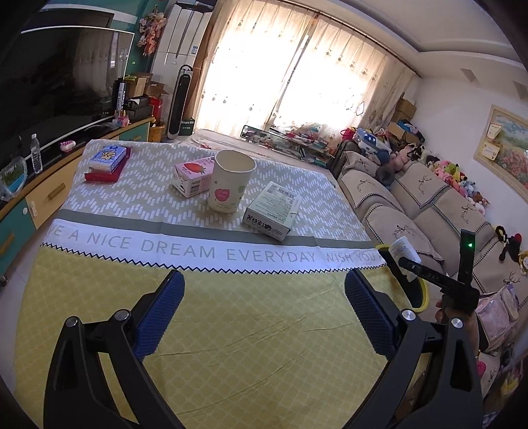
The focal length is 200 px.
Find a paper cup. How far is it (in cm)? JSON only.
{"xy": [231, 185], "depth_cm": 28.4}
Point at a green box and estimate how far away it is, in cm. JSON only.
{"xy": [274, 211], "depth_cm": 31.9}
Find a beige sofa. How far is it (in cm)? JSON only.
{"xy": [412, 205], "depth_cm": 166.9}
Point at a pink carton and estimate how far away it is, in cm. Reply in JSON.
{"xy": [193, 175], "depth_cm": 30.9}
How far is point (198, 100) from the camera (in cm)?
235.3
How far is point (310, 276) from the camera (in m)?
0.280
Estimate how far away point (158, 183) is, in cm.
32.3
